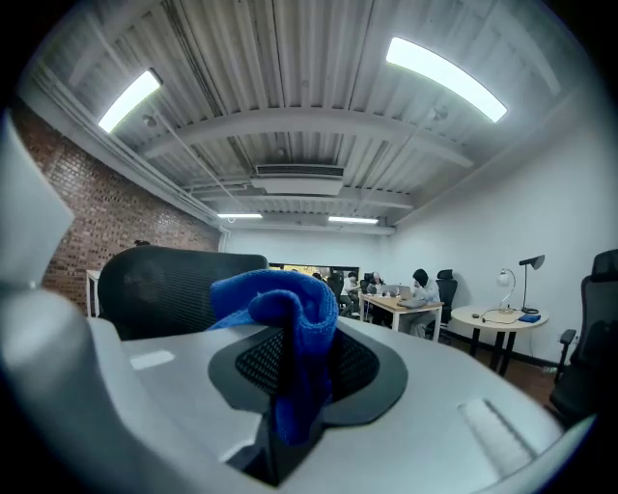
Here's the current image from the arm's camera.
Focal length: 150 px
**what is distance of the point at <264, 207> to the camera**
About 4.22 m

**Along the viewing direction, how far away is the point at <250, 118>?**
About 1.32 m

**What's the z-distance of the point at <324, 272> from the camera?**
About 4.48 m

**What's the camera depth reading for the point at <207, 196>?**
About 2.98 m

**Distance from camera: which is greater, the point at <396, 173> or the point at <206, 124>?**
The point at <396, 173>

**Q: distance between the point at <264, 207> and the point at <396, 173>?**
About 3.54 m

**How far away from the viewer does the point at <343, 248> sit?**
About 4.54 m

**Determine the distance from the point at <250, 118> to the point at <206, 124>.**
About 0.65 m

